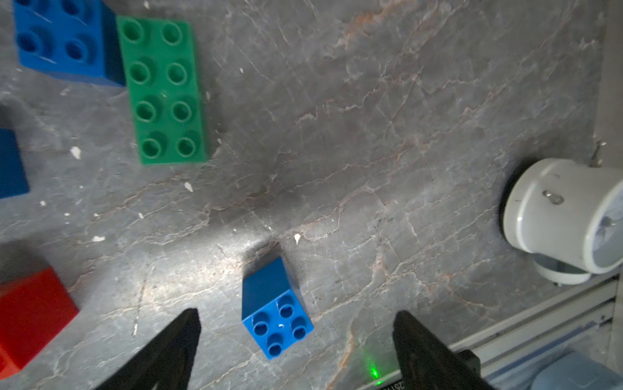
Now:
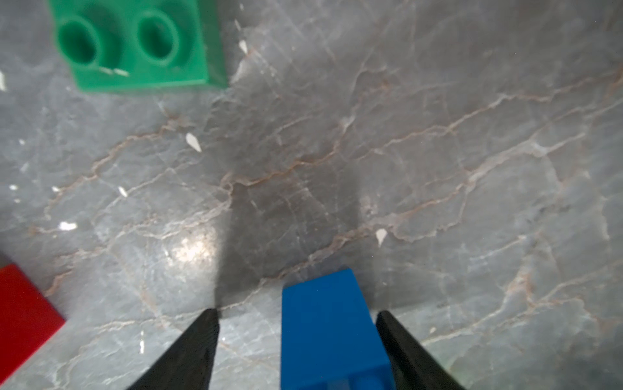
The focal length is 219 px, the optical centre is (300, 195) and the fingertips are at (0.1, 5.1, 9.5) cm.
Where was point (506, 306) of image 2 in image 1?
[375, 279]
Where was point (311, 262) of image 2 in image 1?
[257, 256]
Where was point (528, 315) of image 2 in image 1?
[388, 284]
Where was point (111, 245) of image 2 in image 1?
[126, 250]
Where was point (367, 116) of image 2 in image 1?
[283, 174]
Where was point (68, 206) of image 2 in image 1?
[102, 225]
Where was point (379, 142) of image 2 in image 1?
[290, 186]
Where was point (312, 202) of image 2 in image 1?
[256, 219]
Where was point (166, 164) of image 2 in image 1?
[171, 199]
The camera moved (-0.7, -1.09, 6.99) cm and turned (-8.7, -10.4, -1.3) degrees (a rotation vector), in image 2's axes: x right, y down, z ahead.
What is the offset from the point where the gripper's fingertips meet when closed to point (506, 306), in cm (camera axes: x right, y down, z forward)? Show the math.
Match in image 1: (375, 279)
Lens distortion: small
With the camera's turn undone = (375, 279) rotated by (8.7, 10.4, 1.3) degrees = (416, 250)
Shift in x = 416 - 506 = -90 px
Pixels from centre = 416 - 300 = 116 px
Depth = (focal length * move right - pixels from centre * move ahead) / shift = (219 * (-0.7) - 116 * 6.99) / (-90) = (-153.3 - 810.84) / (-90) = -964.14 / (-90) = 10.7 cm
Right of the camera ≈ 10.2 cm
Down from the camera ≈ 5.1 cm
Offset = (right, down, depth) - fingertips = (10.2, 5.1, 10.7) - (0.1, 5.1, 9.5) = (10.1, 0.0, 1.2) cm
If I closed now, would that point be between the fingertips? no
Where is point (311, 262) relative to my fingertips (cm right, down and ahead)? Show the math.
Match in image 1: (257, 256)
Lens distortion: small
With the camera's turn undone = (257, 256) rotated by (8.7, 10.4, 1.3) degrees = (297, 220)
Shift in y = 220 - 262 = -42 px
Pixels from centre = 220 - 195 = 25 px
Depth = (focal length * move down - pixels from centre * move ahead) / shift = (219 * (-1.09) - 25 * 6.99) / (-42) = (-238.71 - 174.75) / (-42) = -413.46 / (-42) = 9.8 cm
Right of the camera ≈ 0.5 cm
Down from the camera ≈ 2.8 cm
Offset = (right, down, depth) - fingertips = (0.5, 2.8, 9.8) - (0.1, 5.1, 9.5) = (0.4, -2.3, 0.3) cm
If I closed now, would that point be between the fingertips? no
